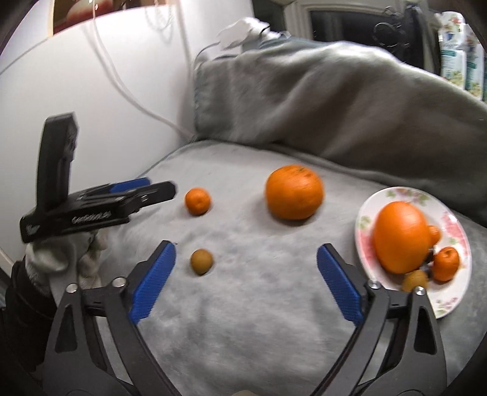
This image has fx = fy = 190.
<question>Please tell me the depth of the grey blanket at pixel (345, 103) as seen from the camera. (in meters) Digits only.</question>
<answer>0.230</answer>
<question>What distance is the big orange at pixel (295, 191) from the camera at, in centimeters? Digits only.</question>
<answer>19.8</answer>
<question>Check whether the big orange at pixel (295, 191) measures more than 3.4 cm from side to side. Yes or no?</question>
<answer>yes</answer>
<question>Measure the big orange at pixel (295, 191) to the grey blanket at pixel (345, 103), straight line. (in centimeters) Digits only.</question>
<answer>16.9</answer>
